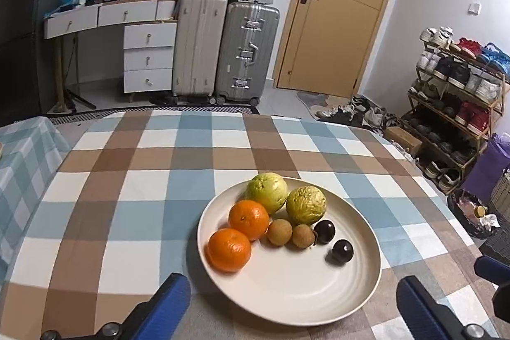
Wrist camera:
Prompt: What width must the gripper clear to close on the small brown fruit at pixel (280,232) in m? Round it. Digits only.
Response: 0.03

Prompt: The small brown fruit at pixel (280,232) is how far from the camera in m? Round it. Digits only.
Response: 0.30

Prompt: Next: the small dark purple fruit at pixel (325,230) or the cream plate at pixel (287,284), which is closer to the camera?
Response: cream plate

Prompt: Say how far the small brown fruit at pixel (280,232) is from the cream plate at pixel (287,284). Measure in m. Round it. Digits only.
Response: 0.06

